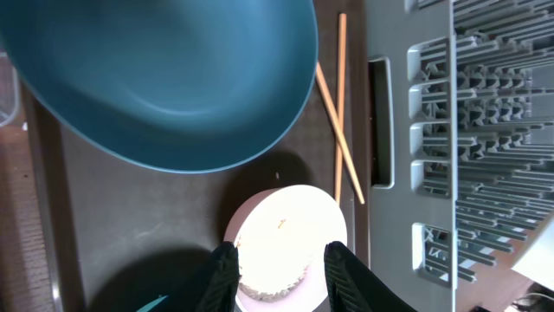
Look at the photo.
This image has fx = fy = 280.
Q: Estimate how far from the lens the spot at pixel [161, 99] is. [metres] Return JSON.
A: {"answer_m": 0.217}
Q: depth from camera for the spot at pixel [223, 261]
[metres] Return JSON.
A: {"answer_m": 0.084}
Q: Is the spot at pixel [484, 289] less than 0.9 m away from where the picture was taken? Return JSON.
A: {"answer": true}
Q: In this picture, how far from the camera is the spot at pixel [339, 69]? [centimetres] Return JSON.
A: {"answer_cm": 30.8}
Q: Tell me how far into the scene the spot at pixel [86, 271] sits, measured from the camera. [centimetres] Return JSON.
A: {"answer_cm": 19.8}
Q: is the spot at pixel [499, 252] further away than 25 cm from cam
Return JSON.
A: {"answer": true}
